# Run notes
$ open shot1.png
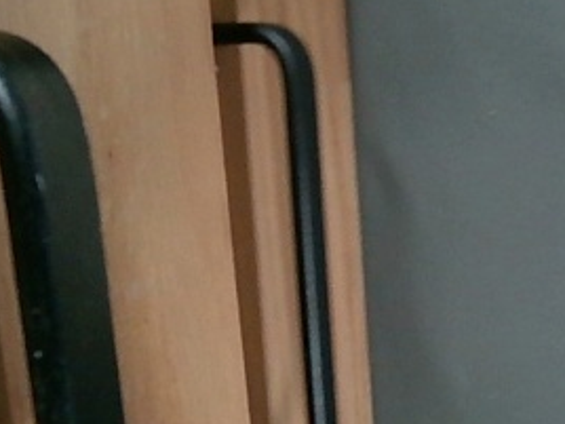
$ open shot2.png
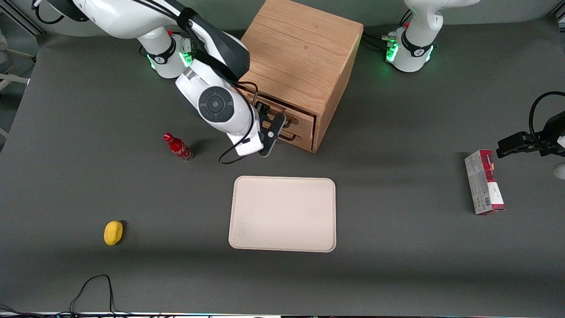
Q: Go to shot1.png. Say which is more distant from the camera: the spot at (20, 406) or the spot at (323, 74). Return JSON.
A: {"value": "spot at (323, 74)"}
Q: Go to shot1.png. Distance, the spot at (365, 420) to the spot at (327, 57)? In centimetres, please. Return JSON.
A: {"value_cm": 18.2}
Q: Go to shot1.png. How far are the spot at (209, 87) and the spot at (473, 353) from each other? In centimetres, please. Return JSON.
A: {"value_cm": 21.7}
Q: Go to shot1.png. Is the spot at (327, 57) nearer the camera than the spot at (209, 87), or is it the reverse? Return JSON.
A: {"value": "spot at (209, 87)"}
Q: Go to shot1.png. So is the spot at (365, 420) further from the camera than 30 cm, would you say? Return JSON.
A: {"value": true}
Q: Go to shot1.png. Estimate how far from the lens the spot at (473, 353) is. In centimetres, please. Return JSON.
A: {"value_cm": 39.5}
